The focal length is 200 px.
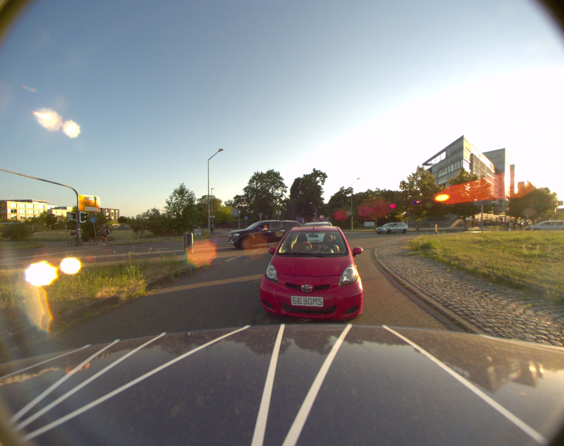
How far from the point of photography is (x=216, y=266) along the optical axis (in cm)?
812

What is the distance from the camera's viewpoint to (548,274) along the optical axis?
189 inches

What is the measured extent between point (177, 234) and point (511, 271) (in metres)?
32.2

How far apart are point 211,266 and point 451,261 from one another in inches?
345

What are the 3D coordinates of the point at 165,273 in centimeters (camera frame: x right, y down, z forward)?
(-359, 146, 604)

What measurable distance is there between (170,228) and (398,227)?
101ft

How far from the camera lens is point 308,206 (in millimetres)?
51811

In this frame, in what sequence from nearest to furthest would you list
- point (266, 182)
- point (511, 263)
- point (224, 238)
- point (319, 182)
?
1. point (511, 263)
2. point (224, 238)
3. point (319, 182)
4. point (266, 182)

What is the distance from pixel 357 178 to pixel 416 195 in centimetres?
1231

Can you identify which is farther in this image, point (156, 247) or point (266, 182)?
point (266, 182)

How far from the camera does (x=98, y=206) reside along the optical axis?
19.4 metres

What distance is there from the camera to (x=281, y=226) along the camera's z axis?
13458mm

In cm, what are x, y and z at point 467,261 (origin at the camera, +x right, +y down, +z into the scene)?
(620, 121, 668)

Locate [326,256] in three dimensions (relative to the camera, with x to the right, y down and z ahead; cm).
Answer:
(90, 66, 413)

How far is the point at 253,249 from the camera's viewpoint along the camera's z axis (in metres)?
13.4

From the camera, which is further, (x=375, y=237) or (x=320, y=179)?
(x=320, y=179)

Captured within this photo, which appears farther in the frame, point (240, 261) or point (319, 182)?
point (319, 182)

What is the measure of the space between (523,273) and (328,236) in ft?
17.0

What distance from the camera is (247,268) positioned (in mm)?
7560

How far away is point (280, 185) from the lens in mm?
67210

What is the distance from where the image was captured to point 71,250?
15645mm

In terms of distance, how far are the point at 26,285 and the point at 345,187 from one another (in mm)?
79044

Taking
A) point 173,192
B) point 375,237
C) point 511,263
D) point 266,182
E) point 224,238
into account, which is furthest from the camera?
point 266,182
